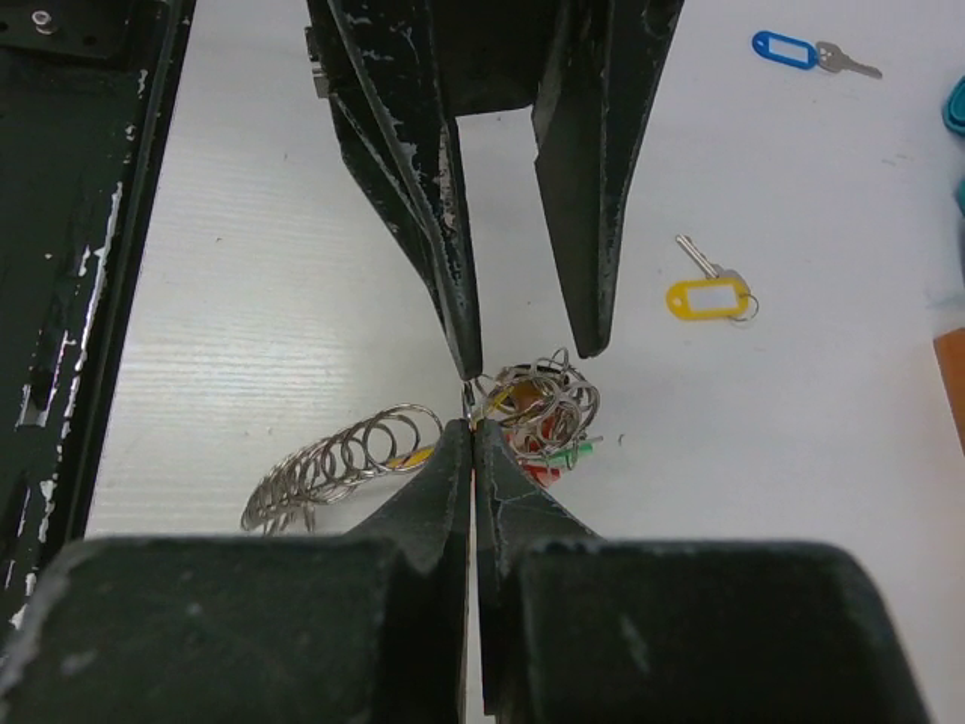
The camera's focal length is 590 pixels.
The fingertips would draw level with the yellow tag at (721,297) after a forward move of 157 mm.
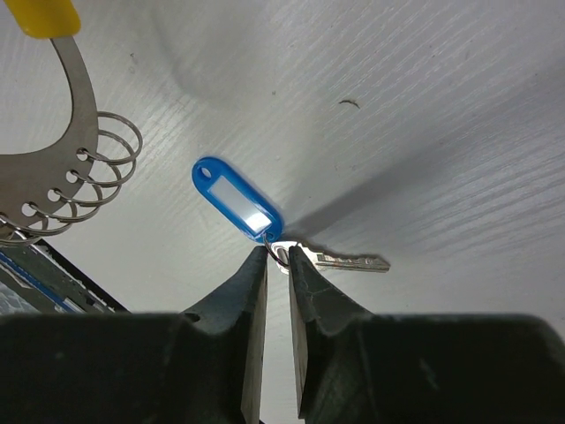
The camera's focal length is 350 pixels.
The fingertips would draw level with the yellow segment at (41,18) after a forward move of 19 mm.
